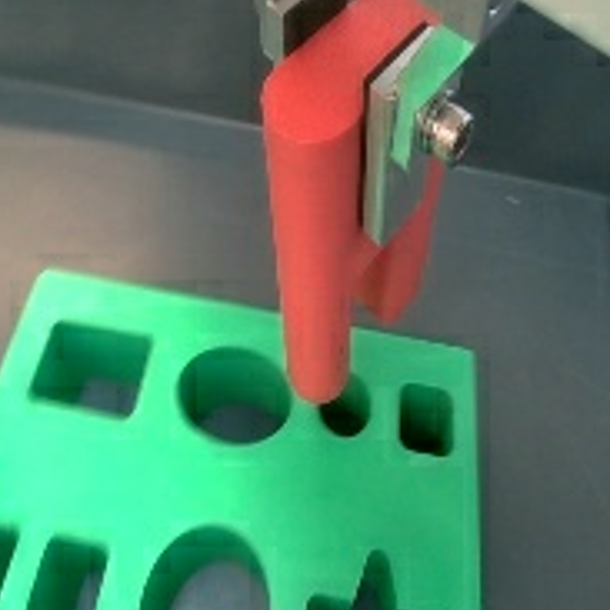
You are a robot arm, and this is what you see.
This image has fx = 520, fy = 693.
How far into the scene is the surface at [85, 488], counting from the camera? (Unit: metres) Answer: 0.235
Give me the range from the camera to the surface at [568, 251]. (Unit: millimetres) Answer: 362
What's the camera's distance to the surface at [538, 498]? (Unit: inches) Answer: 11.4
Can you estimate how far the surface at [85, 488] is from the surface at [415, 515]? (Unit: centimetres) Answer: 14.7
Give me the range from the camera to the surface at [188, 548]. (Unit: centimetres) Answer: 24.1
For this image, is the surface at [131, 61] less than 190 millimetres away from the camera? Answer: Nope.
